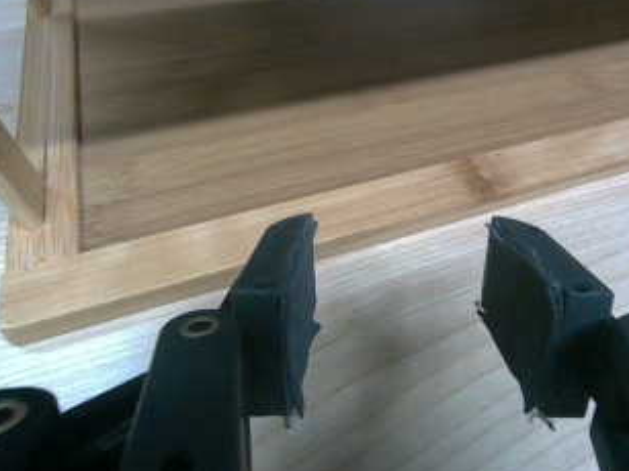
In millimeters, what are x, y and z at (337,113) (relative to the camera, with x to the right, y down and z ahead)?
(10, -52, 189)

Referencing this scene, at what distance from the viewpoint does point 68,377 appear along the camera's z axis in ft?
0.42

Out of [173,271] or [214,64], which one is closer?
[173,271]

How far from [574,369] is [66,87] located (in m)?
0.21

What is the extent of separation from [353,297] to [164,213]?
71mm

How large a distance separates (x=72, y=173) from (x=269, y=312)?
0.405 ft

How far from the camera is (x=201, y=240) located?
0.14 meters

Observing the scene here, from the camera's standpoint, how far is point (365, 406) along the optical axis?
120 mm

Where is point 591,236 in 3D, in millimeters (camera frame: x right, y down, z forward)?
(100, 0, 151)

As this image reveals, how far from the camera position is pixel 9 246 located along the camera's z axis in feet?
0.47

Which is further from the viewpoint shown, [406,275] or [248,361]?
[406,275]

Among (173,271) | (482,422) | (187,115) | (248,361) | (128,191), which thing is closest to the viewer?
(248,361)

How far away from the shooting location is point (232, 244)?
14.3 cm

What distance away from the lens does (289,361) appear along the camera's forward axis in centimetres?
7.7

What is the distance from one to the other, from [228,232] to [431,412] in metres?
0.08

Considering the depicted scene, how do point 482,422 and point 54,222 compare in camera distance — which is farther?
point 54,222

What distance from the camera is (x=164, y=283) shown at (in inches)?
5.33

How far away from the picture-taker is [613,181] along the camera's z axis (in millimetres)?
167

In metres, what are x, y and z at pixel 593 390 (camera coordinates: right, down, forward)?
(0.048, 0.027, 0.072)

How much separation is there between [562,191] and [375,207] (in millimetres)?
77

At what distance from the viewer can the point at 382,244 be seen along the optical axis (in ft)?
0.50

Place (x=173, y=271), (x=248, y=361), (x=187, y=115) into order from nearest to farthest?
(x=248, y=361) < (x=173, y=271) < (x=187, y=115)

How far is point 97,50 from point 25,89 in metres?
0.04
